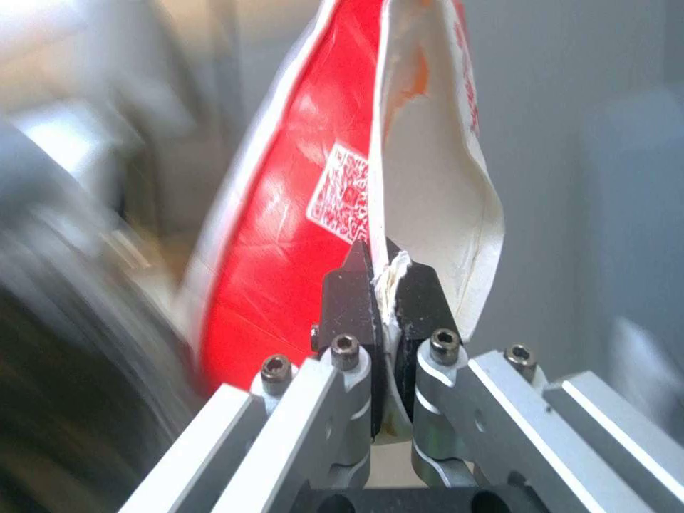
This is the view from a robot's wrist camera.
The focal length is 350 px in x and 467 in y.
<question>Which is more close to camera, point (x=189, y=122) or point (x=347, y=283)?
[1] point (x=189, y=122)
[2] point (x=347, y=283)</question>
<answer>2</answer>
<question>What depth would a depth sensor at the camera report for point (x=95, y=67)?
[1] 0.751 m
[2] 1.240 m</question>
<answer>1</answer>
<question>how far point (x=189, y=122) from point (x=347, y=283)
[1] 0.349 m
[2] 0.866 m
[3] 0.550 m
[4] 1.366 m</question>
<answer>2</answer>
